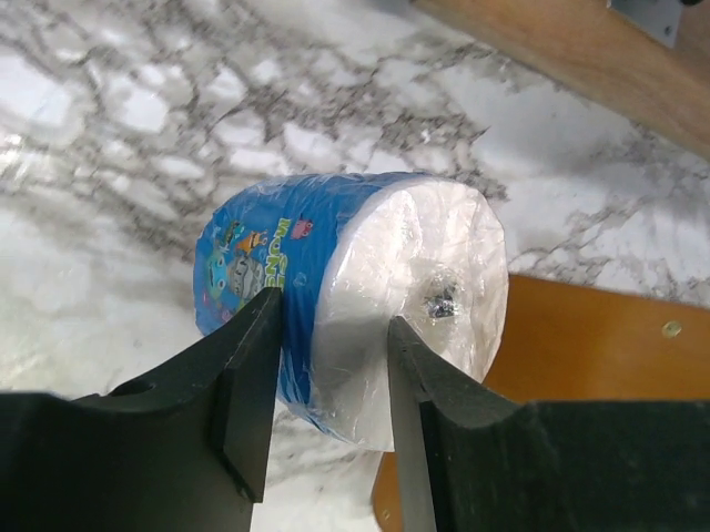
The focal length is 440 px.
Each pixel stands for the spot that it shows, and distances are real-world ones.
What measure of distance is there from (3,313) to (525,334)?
25.8 cm

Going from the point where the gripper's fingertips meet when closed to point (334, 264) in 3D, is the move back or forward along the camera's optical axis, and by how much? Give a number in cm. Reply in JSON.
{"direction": "back", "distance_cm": 1.8}

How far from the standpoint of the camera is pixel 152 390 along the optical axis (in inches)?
2.88

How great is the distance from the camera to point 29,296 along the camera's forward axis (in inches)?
7.89

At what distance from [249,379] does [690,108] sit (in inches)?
20.19

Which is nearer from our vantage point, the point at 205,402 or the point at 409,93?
the point at 205,402

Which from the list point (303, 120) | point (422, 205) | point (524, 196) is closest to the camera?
point (422, 205)

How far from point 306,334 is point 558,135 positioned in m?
0.32

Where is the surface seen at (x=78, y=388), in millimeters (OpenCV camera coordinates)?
(-140, 59, 215)

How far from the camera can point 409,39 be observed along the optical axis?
0.907ft

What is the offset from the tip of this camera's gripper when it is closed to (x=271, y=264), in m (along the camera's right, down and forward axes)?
(-0.024, -0.021, 0.002)

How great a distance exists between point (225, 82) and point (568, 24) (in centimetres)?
26.3

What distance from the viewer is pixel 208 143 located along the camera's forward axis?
0.23m

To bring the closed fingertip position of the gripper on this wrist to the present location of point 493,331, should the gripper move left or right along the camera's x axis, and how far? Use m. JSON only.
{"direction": "right", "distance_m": 0.060}

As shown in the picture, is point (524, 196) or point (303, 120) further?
point (524, 196)

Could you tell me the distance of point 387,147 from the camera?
280mm

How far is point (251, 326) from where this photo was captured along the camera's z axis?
10.9 cm

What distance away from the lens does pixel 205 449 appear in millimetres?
63

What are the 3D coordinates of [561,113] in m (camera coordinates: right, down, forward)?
(0.167, -0.130, 0.354)

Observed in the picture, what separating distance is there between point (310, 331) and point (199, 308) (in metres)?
0.09

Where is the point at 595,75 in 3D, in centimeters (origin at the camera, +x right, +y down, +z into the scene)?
(19.2, -15.8, 34.7)

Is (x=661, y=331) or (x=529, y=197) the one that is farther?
(x=529, y=197)

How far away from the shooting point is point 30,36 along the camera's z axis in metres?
0.19

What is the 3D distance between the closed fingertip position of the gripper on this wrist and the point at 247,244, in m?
0.05

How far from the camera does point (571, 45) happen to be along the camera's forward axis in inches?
12.95

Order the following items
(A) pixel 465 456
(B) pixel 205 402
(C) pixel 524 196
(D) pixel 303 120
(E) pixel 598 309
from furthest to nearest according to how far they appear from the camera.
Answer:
(C) pixel 524 196, (D) pixel 303 120, (E) pixel 598 309, (B) pixel 205 402, (A) pixel 465 456

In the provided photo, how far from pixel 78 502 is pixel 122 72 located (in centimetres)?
21.9
